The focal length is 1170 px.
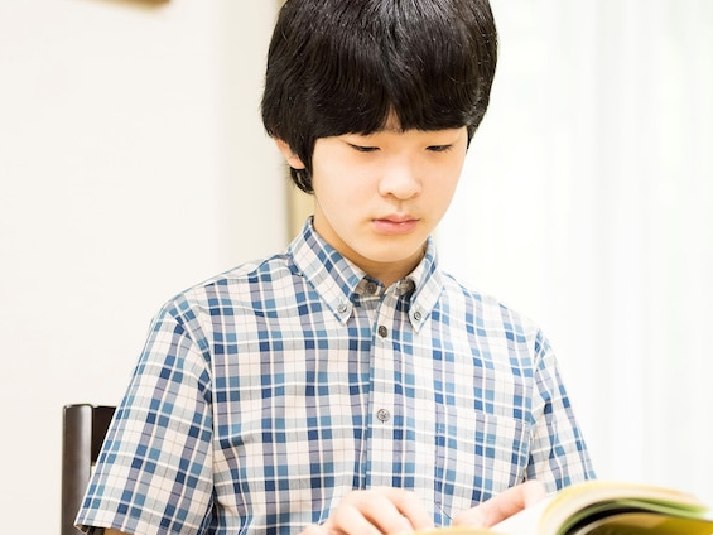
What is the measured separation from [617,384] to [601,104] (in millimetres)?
646

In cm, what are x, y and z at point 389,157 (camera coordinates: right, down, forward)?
(3, -10, 108)

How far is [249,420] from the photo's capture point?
3.72 ft

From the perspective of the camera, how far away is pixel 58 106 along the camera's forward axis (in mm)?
1936

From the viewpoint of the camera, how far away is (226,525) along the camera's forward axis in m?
1.13

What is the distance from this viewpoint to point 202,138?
212 centimetres

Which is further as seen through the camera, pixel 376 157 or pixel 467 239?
pixel 467 239

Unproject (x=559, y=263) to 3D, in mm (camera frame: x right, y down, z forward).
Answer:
(456, -10, 2603)

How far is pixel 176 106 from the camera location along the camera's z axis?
6.84ft

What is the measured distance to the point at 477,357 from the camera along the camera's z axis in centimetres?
127

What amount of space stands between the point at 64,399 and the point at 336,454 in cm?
88

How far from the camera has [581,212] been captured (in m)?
2.64

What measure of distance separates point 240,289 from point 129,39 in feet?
3.12

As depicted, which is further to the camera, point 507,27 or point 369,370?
point 507,27

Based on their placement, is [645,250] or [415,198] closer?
[415,198]

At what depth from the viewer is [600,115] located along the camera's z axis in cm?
268

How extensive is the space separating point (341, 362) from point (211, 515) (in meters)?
0.20

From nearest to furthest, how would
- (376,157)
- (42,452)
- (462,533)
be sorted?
(462,533) < (376,157) < (42,452)

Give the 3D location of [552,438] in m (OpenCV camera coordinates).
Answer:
(0.22, 0.19, 1.28)

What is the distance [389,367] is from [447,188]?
0.21 meters

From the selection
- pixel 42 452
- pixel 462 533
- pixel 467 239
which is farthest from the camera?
pixel 467 239

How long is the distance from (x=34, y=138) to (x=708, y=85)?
169 cm

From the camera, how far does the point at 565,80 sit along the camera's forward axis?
2.64 meters
